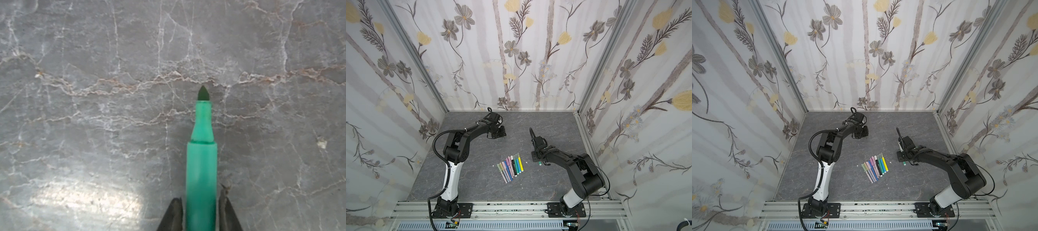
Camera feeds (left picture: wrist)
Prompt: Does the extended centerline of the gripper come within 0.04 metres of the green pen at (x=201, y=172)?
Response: yes

